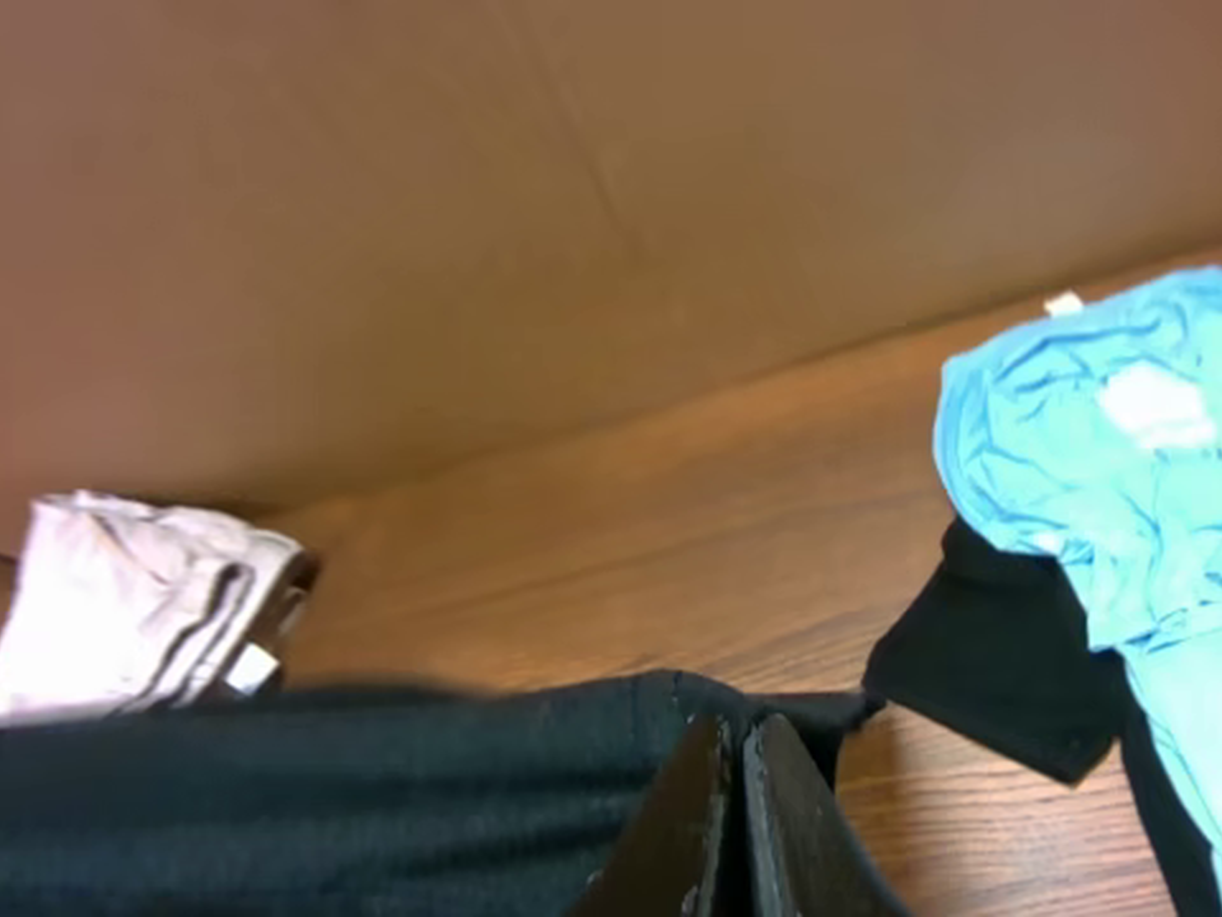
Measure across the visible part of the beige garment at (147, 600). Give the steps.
True span ≈ 27.4 cm
Edge pixels: (8, 611), (310, 588)
Span in the image = √((310 - 8)² + (611 - 588)²) = 303 px
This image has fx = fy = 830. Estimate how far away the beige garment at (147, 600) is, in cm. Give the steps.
Depth = focal length · true span / span in the image = 830 · 27.4 / 303 = 75.1 cm
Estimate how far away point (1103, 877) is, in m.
0.467
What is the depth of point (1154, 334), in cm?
63.9
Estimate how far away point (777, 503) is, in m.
0.689
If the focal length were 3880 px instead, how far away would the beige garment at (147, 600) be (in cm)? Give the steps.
Depth = focal length · true span / span in the image = 3880 · 27.4 / 303 = 350.9 cm
